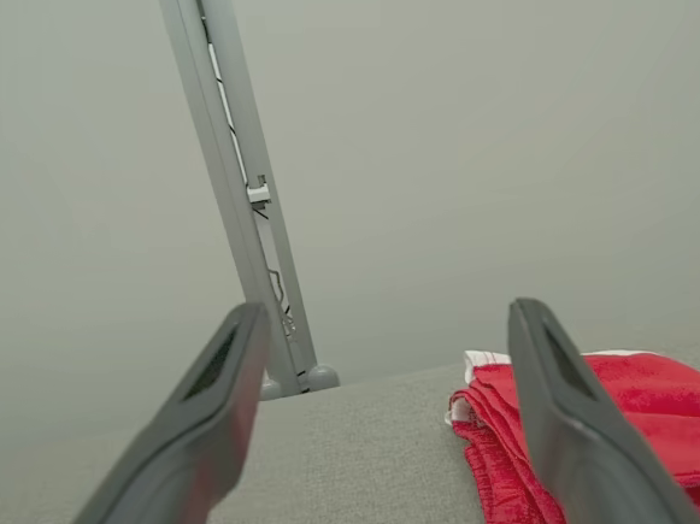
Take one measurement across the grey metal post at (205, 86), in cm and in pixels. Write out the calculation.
Real span ≈ 7.0 cm
Endpoints: (184, 92), (246, 77)
Span in pixels = √((246 − 184)² + (92 − 77)²) = 64 px
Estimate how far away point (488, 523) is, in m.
0.268
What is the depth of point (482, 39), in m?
0.668
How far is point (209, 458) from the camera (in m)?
0.078
